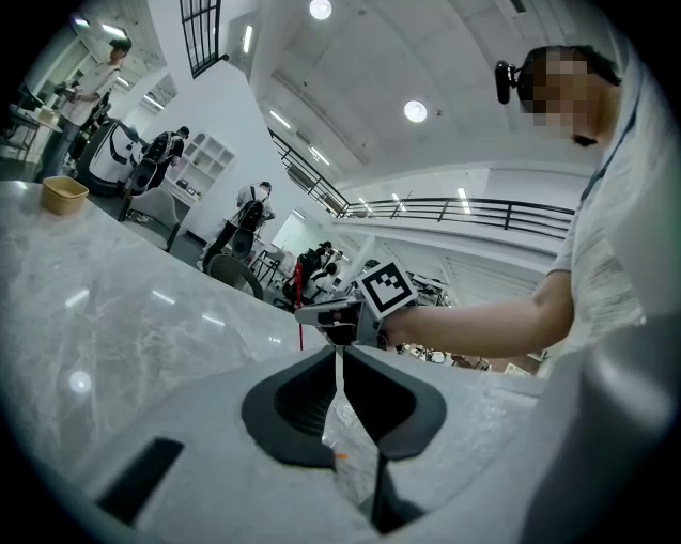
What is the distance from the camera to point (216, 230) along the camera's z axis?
2.659 metres

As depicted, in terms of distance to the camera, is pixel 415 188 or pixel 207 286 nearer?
pixel 207 286

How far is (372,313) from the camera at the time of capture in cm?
21.4

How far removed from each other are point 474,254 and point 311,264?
2.649 metres

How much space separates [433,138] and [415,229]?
3.355 m

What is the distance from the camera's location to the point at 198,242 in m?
2.680

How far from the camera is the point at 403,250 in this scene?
4.554 m

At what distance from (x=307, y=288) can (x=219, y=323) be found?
7.297 feet

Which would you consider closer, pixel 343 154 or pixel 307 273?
pixel 307 273

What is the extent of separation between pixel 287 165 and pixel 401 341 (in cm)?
602.0

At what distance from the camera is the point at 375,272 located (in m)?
0.221

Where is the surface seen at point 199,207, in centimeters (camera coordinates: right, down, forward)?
(-276.3, -123.5, 244.7)

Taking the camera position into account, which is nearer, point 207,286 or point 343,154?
point 207,286

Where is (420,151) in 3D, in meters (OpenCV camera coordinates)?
(2.590, -3.893, 4.156)

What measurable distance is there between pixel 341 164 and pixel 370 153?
185.6 centimetres

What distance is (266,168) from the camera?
2.955 m

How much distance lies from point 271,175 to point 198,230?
6.271ft

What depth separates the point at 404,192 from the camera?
614.9cm

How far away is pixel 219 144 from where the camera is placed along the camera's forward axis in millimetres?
2182

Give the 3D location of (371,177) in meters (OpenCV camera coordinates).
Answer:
(1.253, -3.808, 5.919)

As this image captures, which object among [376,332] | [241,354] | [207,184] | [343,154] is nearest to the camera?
[376,332]

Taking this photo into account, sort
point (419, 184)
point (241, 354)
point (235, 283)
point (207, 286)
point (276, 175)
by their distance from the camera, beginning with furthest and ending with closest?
point (419, 184), point (276, 175), point (235, 283), point (207, 286), point (241, 354)

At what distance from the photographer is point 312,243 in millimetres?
6499
